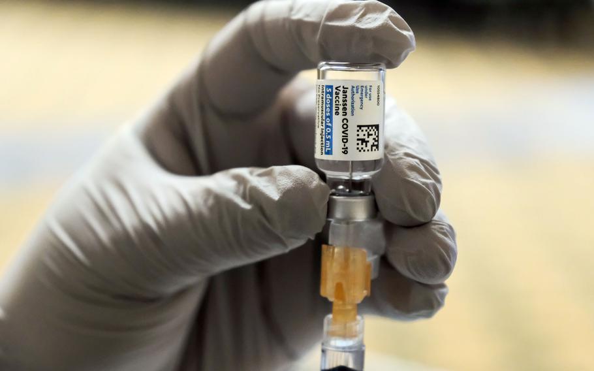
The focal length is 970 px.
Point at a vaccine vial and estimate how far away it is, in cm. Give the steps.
Location: (350, 125)
Endpoints: (348, 195), (351, 63)
Size in the image = √((351 - 348)² + (195 - 63)²) = 132 px
True size ≈ 3.0 cm
Depth = focal length × true size / size in the image = 970 × 3.0 / 132 = 22.0 cm
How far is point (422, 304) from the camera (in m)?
0.252
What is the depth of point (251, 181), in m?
0.238
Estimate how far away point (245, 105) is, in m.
0.277
